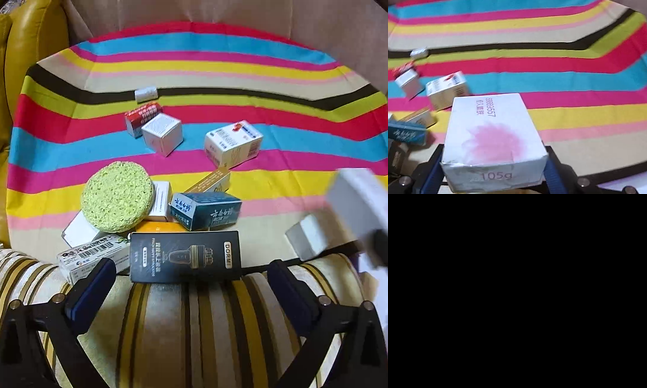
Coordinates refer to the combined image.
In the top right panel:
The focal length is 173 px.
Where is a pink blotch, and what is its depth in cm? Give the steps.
Location: (493, 135)
Edges: (463, 145), (522, 141)
Size in the image = sqrt((522 - 463)^2 + (145 - 141)^2) = 59 px
Actual size ≈ 3.8 cm
Depth = focal length * actual size / size in the image = 173 * 3.8 / 59 = 11.1 cm
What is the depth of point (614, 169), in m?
0.190
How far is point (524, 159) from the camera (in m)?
0.098
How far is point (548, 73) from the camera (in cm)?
35.2
